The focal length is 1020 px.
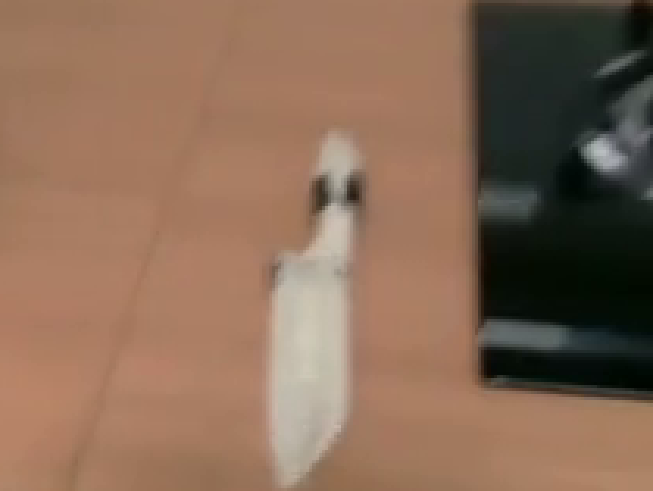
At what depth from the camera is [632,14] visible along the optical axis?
76.3 cm

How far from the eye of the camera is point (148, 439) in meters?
0.505

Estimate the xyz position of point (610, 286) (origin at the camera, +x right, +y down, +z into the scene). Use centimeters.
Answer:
(15.6, 2.2, 58.6)

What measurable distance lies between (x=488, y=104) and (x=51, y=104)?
0.314 m

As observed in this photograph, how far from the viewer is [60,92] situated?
2.431 feet

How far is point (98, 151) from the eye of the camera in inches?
26.92

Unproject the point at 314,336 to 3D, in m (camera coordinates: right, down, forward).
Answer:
(-0.009, 0.048, 0.540)

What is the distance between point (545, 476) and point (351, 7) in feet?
1.527

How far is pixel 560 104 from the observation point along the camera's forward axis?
2.352 ft

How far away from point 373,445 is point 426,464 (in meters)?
0.027

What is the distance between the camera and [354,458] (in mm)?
499

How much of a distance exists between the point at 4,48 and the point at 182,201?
0.259m

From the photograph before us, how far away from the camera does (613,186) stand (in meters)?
0.652

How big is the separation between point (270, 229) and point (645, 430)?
240mm

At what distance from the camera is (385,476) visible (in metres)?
0.491

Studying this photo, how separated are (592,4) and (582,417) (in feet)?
1.414

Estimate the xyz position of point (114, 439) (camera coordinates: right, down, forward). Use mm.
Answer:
(-108, 97, 504)

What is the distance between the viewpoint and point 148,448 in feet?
1.641
